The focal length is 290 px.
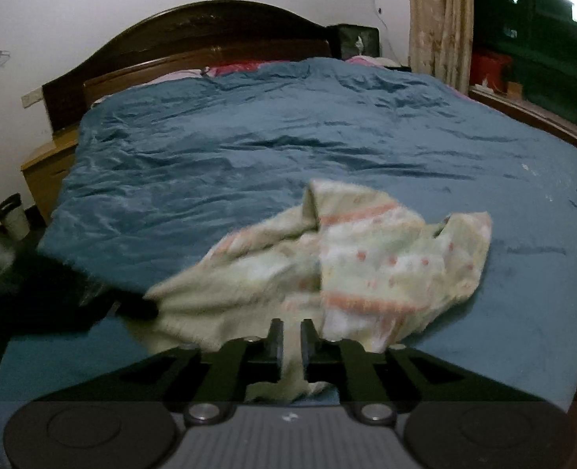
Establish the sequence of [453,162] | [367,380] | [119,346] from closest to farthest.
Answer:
[367,380] → [119,346] → [453,162]

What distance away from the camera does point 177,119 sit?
1039mm

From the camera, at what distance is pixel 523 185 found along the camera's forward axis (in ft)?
1.605

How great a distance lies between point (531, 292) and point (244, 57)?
2030 millimetres

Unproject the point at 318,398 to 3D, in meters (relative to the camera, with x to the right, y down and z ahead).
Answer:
(0.022, 0.121, 0.194)

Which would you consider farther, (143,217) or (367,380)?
(143,217)

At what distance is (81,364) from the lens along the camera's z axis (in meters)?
0.246

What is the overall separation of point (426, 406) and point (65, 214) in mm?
735

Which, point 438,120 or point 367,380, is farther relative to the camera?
point 438,120

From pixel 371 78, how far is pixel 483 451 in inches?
58.93

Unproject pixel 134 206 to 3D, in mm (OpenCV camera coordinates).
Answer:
(-310, -60, 533)

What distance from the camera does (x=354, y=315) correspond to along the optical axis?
0.190 meters

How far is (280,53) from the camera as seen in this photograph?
5.985 feet

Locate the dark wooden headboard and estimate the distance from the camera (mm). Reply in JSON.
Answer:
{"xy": [195, 40], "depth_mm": 1577}

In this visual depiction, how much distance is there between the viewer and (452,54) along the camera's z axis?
158.4 cm

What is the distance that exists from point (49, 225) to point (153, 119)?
75.7cm

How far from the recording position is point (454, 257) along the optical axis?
0.242 meters

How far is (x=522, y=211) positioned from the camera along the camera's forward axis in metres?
0.409
